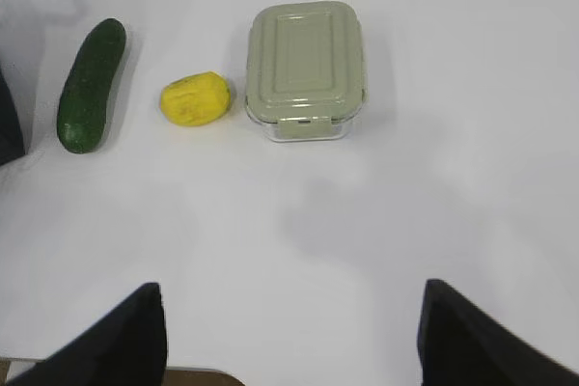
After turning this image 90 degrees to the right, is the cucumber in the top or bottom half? top
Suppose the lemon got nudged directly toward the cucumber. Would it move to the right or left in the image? left
